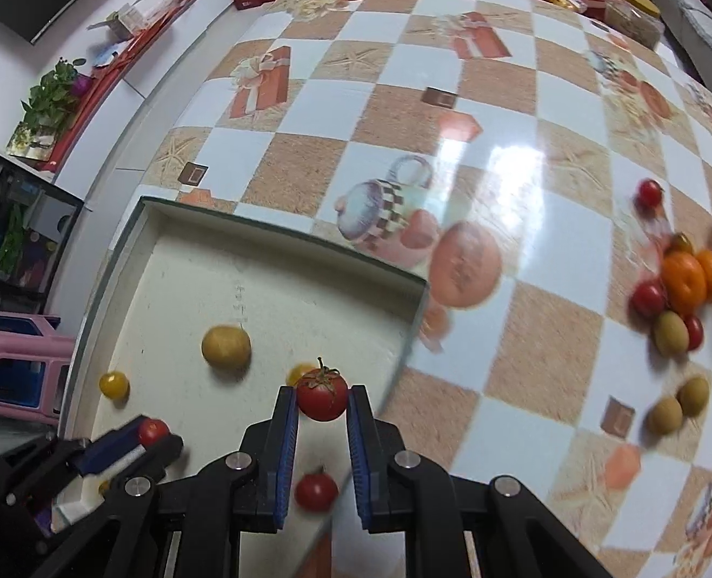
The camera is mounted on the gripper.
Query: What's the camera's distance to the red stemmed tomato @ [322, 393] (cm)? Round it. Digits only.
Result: 11
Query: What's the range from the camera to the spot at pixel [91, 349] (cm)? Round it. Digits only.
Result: 19
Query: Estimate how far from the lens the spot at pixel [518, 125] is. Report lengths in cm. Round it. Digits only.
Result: 20
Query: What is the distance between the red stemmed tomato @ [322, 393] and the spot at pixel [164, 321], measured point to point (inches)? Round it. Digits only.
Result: 6
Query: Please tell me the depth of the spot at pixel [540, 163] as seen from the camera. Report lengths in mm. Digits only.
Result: 186
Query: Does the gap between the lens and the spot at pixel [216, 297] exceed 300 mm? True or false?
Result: False.
